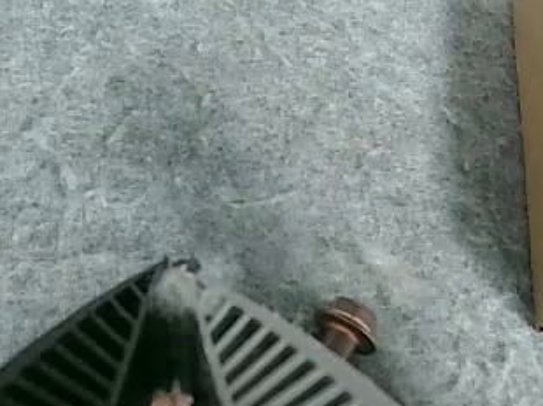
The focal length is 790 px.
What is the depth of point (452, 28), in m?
0.318
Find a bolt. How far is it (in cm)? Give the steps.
Location: (345, 322)
Edges: (317, 327), (375, 327)
Size in the image = 375 - 317 = 58 px
Actual size ≈ 1.7 cm
Depth = focal length · actual size / size in the image = 790 · 1.7 / 58 = 23.2 cm
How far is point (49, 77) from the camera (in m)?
0.259
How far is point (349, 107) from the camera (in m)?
0.285
